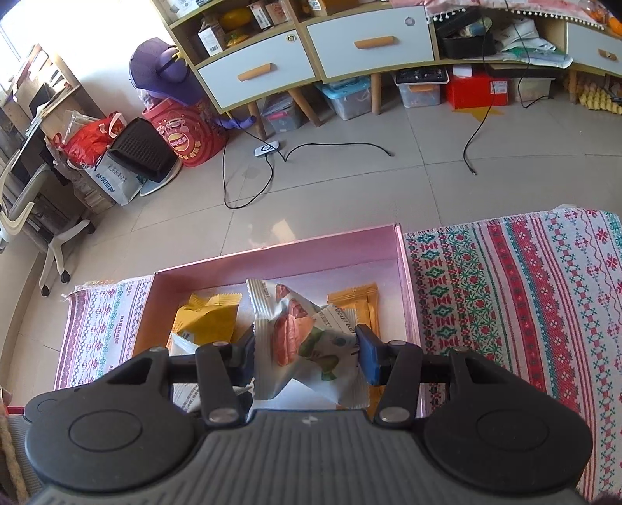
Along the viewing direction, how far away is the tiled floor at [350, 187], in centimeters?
~79.0 cm
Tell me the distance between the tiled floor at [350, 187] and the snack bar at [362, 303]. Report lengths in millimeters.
~623 mm
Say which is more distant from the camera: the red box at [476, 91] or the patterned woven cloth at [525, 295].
the red box
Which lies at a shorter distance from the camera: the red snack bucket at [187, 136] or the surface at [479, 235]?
the surface at [479, 235]
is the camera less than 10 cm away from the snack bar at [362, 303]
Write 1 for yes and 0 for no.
0
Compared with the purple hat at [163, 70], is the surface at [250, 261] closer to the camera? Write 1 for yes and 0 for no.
1
